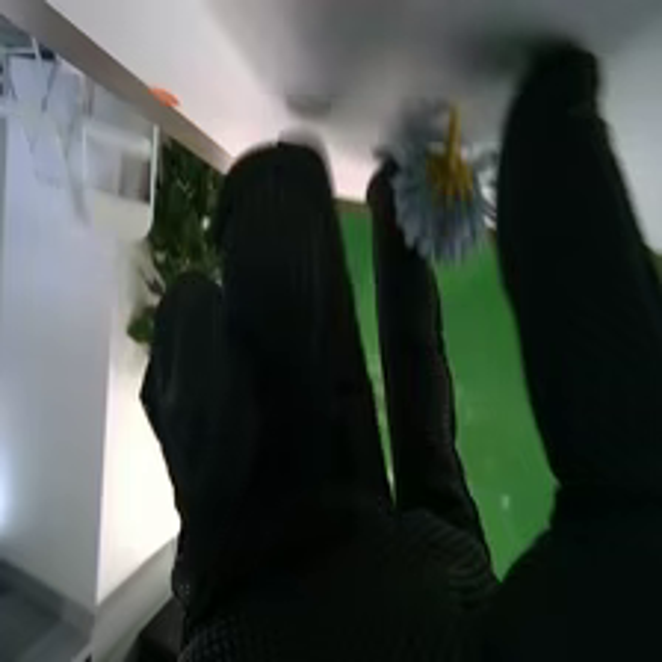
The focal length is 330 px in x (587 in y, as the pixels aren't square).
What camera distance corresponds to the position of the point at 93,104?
6.792ft

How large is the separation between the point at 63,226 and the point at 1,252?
20.65 inches

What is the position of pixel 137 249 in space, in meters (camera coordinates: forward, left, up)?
(2.419, 1.434, 0.324)

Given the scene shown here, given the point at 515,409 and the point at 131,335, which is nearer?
the point at 515,409

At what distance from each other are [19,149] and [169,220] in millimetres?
1108

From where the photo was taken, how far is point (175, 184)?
232.8 cm

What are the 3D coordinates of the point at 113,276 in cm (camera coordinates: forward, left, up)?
(228.5, 151.9, 20.3)

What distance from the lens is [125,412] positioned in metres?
2.451

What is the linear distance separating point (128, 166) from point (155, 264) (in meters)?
0.423

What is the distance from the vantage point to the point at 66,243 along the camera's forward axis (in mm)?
2325

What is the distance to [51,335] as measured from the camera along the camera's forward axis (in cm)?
236.2

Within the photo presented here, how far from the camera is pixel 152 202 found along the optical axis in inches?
85.54

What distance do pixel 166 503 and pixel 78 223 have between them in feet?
4.745

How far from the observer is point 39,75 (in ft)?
7.030

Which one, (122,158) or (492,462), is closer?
(492,462)

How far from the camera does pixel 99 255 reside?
2.296m

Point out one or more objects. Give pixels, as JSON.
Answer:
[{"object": "pale blue flower", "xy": [438, 199]}]
